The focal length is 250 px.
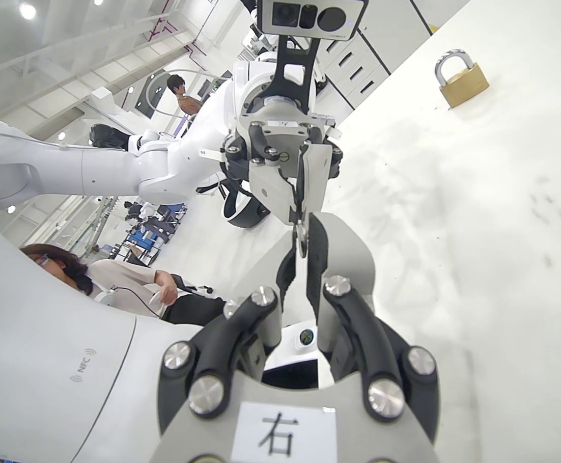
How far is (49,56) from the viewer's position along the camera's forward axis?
330.5 cm

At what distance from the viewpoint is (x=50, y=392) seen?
10.06 inches

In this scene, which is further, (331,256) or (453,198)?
(453,198)

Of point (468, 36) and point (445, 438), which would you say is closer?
point (445, 438)

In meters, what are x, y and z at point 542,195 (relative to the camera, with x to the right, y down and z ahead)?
(0.195, -0.027, 0.167)

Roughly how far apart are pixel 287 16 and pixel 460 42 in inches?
14.27

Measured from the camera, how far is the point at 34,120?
3.354 metres

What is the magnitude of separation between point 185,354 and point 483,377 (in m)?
0.185

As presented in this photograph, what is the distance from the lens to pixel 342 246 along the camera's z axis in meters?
0.100

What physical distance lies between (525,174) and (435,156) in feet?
0.326

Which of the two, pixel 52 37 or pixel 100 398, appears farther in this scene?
pixel 52 37

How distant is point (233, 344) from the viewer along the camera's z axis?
0.237ft

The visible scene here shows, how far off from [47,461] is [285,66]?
19.46 inches

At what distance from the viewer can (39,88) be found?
3468mm

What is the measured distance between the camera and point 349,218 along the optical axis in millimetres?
348

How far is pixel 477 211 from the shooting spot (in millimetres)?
204

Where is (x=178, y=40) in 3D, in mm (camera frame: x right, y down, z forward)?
(-2213, -4174, 5175)

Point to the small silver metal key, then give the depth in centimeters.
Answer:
(303, 238), 12.6 centimeters
